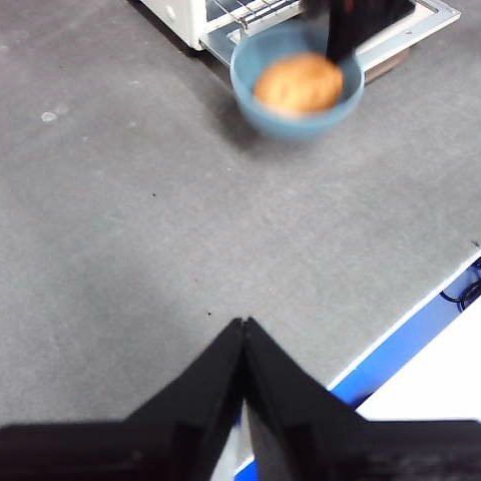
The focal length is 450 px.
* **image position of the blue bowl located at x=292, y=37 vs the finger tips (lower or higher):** higher
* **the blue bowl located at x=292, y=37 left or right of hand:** right
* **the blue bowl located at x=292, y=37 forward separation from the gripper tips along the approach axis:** 40.0 cm
